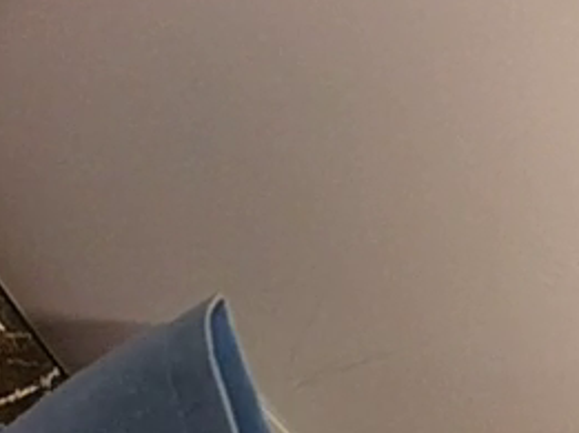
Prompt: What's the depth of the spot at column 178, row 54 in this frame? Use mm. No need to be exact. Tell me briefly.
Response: About 605 mm from the camera.

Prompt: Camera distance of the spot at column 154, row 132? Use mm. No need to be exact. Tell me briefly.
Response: Looks like 617 mm.

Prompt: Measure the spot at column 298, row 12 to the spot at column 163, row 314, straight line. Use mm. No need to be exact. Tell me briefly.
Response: 274 mm

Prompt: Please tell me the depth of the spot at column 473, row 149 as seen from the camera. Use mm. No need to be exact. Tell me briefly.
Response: Roughly 593 mm.

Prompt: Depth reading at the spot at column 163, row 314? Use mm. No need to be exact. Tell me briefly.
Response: Looks like 641 mm.

